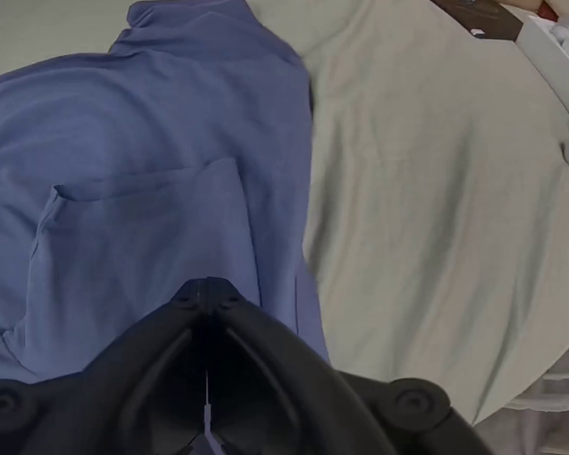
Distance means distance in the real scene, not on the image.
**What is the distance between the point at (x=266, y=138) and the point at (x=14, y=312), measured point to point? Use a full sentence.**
The segment joining the point at (x=266, y=138) and the point at (x=14, y=312) has a length of 25.1 centimetres.

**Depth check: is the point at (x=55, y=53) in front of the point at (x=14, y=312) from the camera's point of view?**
No.

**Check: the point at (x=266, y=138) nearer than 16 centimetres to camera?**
No.

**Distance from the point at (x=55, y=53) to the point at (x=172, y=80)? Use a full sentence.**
Between the point at (x=172, y=80) and the point at (x=55, y=53), the distance is 24.1 centimetres.

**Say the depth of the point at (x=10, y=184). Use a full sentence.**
The point at (x=10, y=184) sits 19.6 centimetres from the camera.

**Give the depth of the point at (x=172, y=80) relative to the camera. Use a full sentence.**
The point at (x=172, y=80) sits 24.3 centimetres from the camera.

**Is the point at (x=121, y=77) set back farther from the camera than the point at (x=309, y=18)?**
No.

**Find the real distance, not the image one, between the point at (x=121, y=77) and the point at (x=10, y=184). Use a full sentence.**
Taking depth into account, the point at (x=121, y=77) and the point at (x=10, y=184) are 16.1 centimetres apart.

